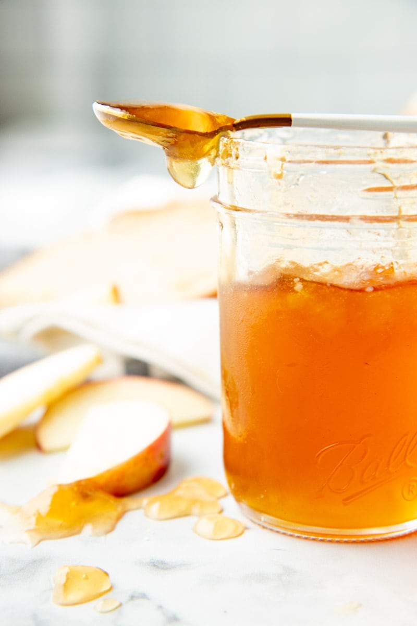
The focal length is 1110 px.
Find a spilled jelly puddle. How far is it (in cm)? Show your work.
Pixel: (79, 585)
Edge pixels: (53, 589), (109, 579)
Apparent size = √((109 - 53)² + (589 - 579)²) = 57 px
True size ≈ 1.5 cm
Depth = focal length × true size / apparent size = 1110 × 1.5 / 57 = 29.2 cm
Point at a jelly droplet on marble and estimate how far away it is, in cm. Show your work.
Pixel: (186, 500)
Edge pixels: (144, 510), (225, 490)
Apparent size = √((225 - 144)² + (510 - 490)²) = 83 px
True size ≈ 2.5 cm
Depth = focal length × true size / apparent size = 1110 × 2.5 / 83 = 33.4 cm
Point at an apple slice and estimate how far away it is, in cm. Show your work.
Pixel: (113, 390)
Edge pixels: (38, 422), (204, 395)
Apparent size = √((204 - 38)² + (422 - 395)²) = 168 px
True size ≈ 5.9 cm
Depth = focal length × true size / apparent size = 1110 × 5.9 / 168 = 39.0 cm
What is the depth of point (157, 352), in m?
0.410
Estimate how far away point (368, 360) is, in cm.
29.7
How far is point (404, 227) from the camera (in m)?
0.294
